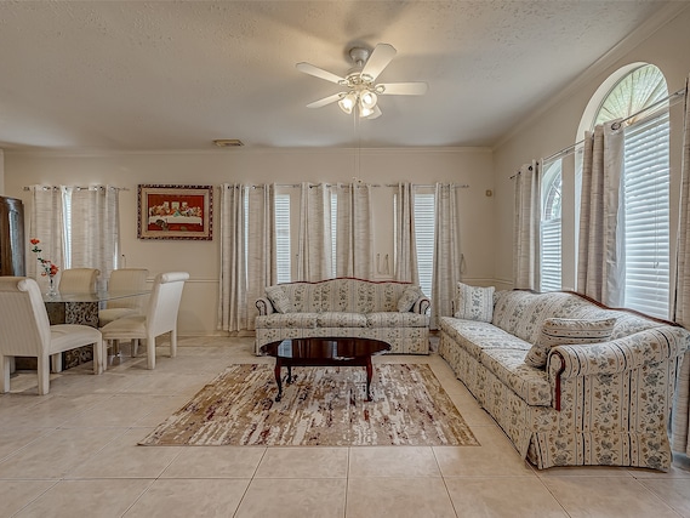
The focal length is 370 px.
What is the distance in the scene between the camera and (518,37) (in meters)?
2.69

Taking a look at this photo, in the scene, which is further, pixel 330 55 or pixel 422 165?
pixel 422 165

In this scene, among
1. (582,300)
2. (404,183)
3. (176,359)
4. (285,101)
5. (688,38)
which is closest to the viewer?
(688,38)

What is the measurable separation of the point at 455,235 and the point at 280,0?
13.1 ft

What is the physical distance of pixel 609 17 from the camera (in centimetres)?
245

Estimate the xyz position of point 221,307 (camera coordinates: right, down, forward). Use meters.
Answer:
(-1.86, 0.73, 5.71)

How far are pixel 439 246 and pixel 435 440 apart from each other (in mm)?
3411

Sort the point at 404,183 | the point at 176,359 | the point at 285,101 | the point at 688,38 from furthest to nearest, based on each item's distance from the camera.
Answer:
the point at 404,183, the point at 176,359, the point at 285,101, the point at 688,38

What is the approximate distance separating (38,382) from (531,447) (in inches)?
166

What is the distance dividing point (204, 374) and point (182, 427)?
1266 millimetres

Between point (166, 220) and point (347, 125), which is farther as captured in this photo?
point (166, 220)

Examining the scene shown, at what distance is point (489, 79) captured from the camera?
3362 mm

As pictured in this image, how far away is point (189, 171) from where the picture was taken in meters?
5.80

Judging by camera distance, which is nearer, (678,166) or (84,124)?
(678,166)

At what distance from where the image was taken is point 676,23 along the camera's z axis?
2.35m

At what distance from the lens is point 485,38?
8.88 feet

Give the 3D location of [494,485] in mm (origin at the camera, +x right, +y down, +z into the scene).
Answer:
(818, 1241, 2026)

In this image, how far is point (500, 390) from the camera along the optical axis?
2674mm

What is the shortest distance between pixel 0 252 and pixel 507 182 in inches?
280

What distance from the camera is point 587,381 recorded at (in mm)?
2166

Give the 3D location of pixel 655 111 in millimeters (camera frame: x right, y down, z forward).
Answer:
(2157, -1027, 2534)

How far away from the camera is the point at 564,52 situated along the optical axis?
2.90 meters

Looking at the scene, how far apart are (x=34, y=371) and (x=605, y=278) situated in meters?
5.67
